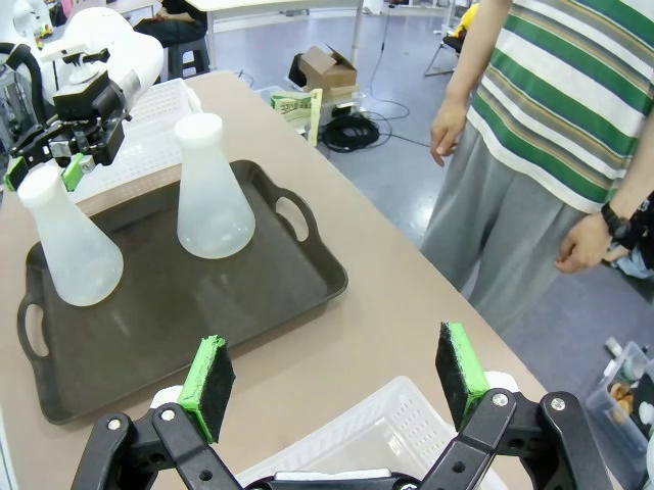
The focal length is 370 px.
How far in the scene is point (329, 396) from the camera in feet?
1.198

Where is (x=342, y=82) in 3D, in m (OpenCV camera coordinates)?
(0.091, -1.079, 2.149)

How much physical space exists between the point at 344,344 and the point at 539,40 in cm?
53.2

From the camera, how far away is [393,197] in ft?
6.185

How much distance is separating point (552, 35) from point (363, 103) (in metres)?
2.220

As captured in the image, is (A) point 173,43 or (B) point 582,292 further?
(A) point 173,43

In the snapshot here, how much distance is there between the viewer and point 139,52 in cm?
45.6

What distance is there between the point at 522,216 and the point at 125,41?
0.732 m

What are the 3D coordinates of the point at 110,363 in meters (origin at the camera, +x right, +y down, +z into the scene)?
(-0.245, 0.123, 0.357)

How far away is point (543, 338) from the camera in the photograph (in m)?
1.388

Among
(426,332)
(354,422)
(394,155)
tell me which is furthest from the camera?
(394,155)

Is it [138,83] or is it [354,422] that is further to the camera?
[138,83]

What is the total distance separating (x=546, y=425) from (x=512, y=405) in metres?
0.011

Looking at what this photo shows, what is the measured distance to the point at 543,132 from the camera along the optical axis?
1.667ft

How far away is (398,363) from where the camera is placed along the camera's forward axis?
392 millimetres

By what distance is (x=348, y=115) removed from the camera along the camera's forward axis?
2.182m

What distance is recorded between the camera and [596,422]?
1.159 meters

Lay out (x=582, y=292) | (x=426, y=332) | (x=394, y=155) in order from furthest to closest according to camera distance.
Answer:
(x=394, y=155) → (x=582, y=292) → (x=426, y=332)

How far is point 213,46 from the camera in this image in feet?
5.984

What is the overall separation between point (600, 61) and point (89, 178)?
0.794 metres

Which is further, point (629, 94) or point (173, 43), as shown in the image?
point (173, 43)

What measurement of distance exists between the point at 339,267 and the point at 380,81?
2.781m

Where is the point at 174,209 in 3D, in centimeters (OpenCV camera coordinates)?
(-22.8, -6.7, 51.5)
